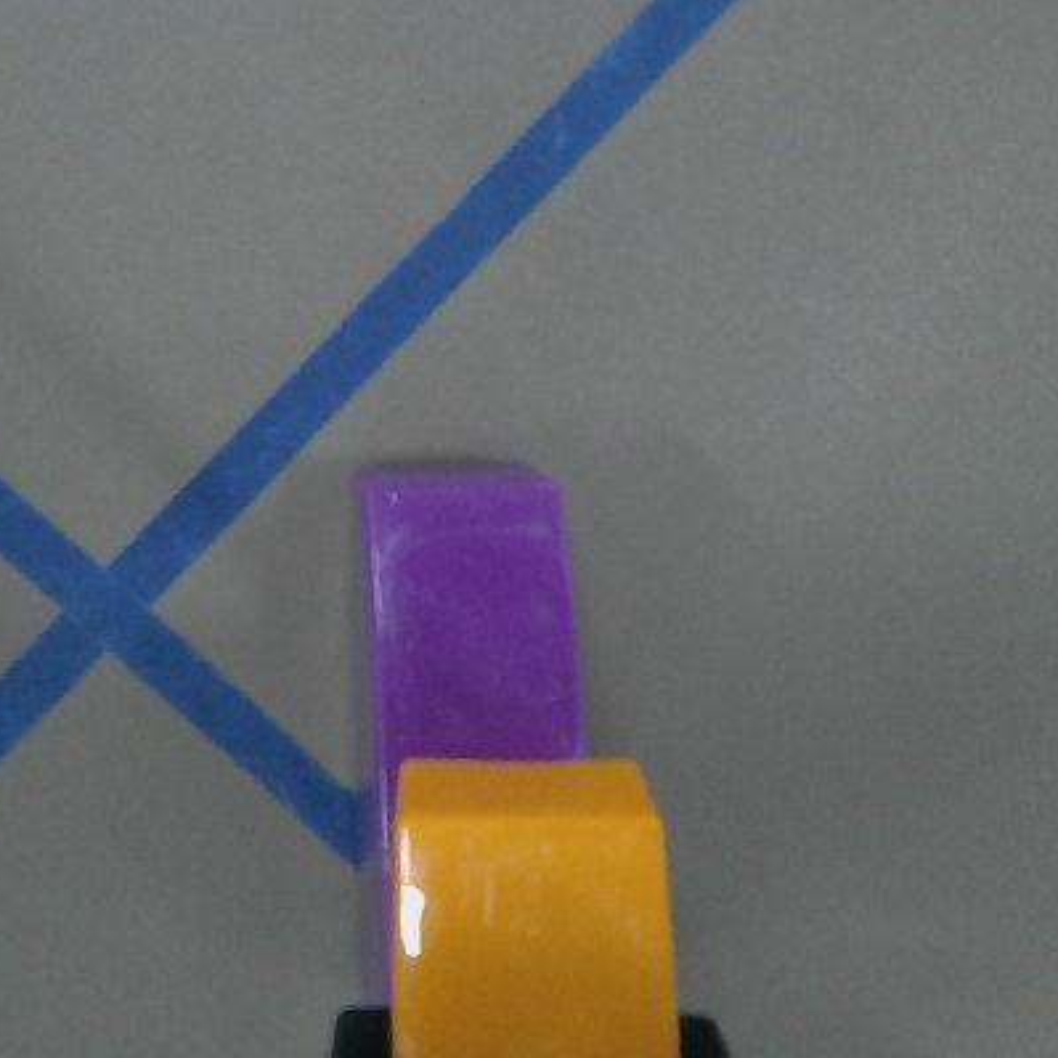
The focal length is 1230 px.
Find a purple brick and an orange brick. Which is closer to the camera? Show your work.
Purple brick: pixel (470, 613), depth ~ 18.1 cm
Orange brick: pixel (531, 900), depth ~ 13.6 cm
Comparison: 13.6 < 18.1
Closer to the camera: orange brick
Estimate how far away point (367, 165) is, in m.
0.199
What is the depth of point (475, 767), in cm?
15.2
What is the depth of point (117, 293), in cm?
19.9
